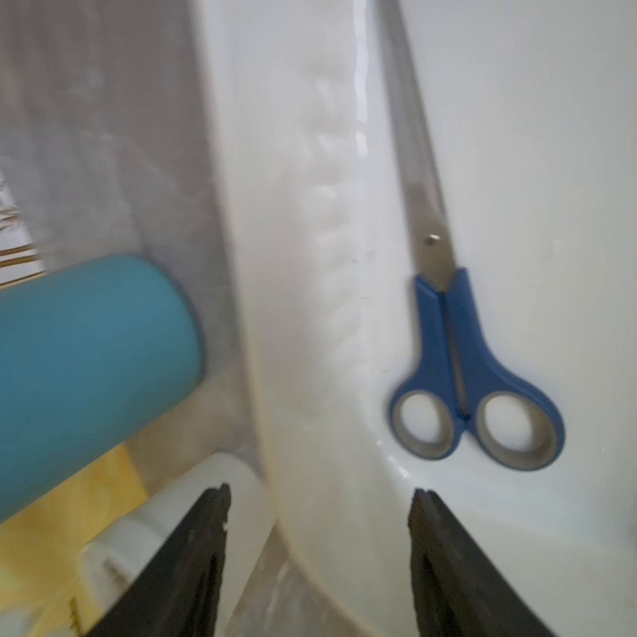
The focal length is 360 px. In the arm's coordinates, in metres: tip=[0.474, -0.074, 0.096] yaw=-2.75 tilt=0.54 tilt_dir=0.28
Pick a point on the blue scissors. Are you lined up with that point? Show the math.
Blue scissors: pixel (459, 368)
Where the gripper would land: (407, 358)
Error right in the picture ~ 0.023 m
Error up in the picture ~ 0.003 m
Picture right, in the arm's axes = (cos(yaw), sin(yaw)) = (cos(-2.75), sin(-2.75)) = (-0.924, -0.382)
Picture up, in the arm's axes = (-sin(yaw), cos(yaw)) = (0.382, -0.924)
Move = error right * picture right + error up * picture up = 0.023 * (-0.924, -0.382) + 0.003 * (0.382, -0.924) = (-0.020, -0.012) m
New position = tip + move = (0.474, -0.074) + (-0.020, -0.012) = (0.454, -0.086) m
Distance to move = sqrt((-0.020)**2 + (-0.012)**2) = 0.023 m
Lined up (within 0.02 m)? 0.023 >= 0.02, so no
